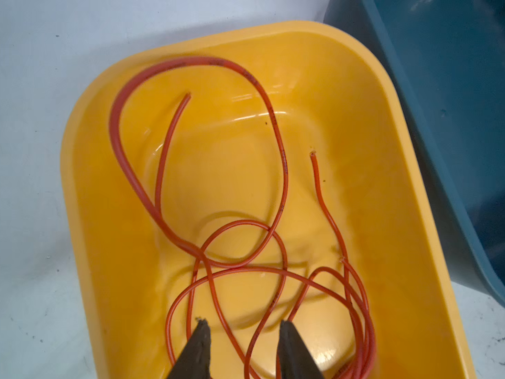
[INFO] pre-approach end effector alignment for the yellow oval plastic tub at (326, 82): Right: 48 millimeters, then up: 86 millimeters.
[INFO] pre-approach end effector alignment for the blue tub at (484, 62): Right: 193 millimeters, then up: 99 millimeters.
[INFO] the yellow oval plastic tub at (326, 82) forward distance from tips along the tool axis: 92 millimeters.
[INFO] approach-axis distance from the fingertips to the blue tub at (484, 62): 151 millimeters.
